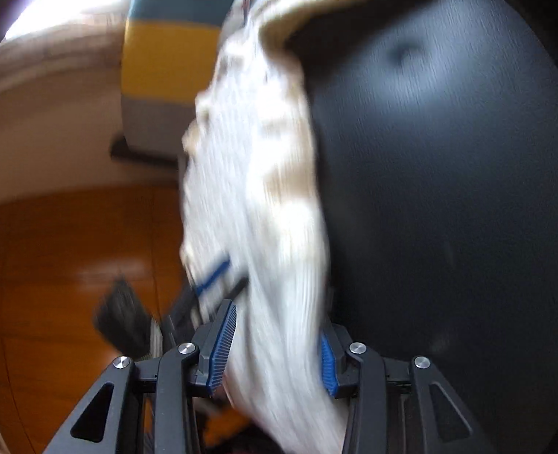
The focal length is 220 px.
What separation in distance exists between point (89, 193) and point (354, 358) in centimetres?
197.7

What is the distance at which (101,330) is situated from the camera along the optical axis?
0.142 m

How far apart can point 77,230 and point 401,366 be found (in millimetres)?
1837

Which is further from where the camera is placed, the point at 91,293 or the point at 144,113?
the point at 91,293

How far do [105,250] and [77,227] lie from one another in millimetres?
338

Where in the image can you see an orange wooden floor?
[74,263]

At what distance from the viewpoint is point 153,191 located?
60.74 inches

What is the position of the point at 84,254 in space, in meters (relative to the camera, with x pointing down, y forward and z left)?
(0.157, 1.090, 1.312)

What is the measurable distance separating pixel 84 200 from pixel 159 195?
65.3 centimetres

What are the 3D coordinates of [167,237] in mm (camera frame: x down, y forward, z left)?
(60, 1423, 775)

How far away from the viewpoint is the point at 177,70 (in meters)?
0.694

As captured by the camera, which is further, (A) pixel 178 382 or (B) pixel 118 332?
(B) pixel 118 332

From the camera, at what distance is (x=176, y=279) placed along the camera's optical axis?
4.304ft

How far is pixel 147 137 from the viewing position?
978mm

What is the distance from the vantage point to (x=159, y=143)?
3.374 feet

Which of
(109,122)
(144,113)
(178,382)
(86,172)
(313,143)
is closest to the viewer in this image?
(178,382)

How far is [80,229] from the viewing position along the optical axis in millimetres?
1145

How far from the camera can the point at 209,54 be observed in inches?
26.07
